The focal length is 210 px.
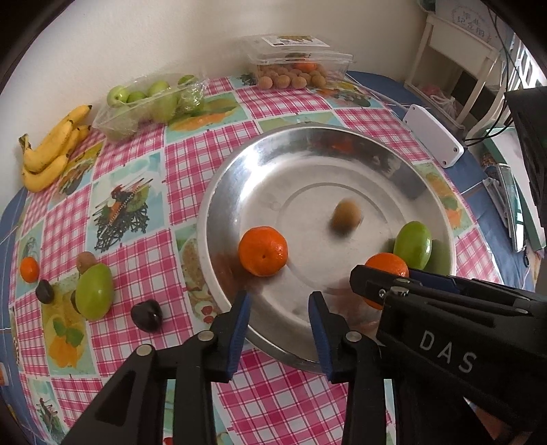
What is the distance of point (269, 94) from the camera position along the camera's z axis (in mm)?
291

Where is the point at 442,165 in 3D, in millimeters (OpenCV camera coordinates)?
(270, -123, 249)

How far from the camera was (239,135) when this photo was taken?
240 mm

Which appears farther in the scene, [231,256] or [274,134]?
[274,134]

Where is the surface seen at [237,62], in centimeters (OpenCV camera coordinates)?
(-8.2, -36.4, 30.9)

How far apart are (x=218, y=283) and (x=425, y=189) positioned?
224mm

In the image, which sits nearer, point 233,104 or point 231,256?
point 231,256

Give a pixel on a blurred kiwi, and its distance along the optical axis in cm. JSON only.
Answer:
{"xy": [345, 216], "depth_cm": 19.3}

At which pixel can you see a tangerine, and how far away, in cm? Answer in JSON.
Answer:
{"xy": [262, 251], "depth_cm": 14.9}

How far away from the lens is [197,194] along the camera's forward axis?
20.4 cm

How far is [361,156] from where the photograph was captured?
21.7 cm

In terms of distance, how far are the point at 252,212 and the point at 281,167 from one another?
0.060m

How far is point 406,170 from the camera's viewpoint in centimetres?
19.6

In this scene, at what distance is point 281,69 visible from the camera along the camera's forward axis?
0.261m

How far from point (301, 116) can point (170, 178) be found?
196 millimetres

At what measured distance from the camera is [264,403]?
12.9cm

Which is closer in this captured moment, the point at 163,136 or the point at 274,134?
the point at 274,134

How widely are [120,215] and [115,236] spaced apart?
0.026m

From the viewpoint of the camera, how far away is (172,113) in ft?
0.794
